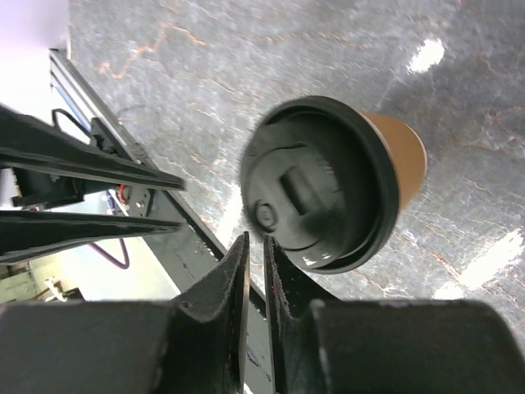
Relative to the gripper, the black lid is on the right.
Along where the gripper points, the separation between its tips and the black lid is 0.4 inches.
